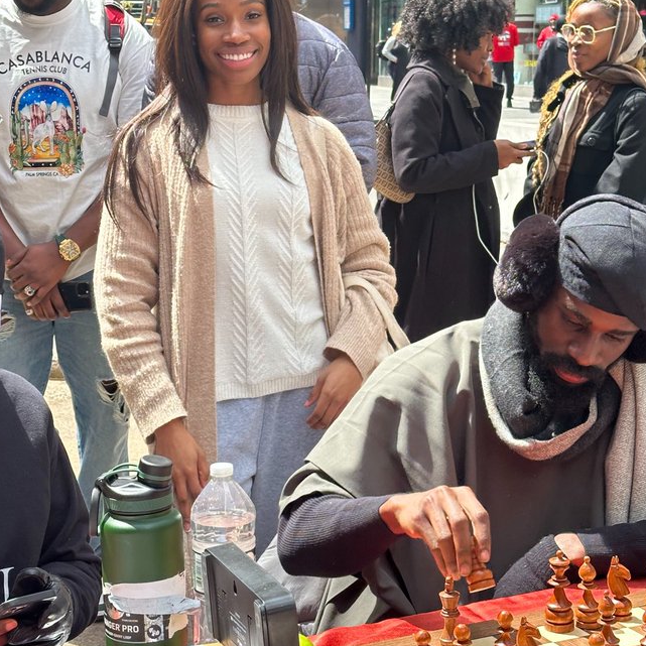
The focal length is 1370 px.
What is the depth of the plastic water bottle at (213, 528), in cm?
258.4
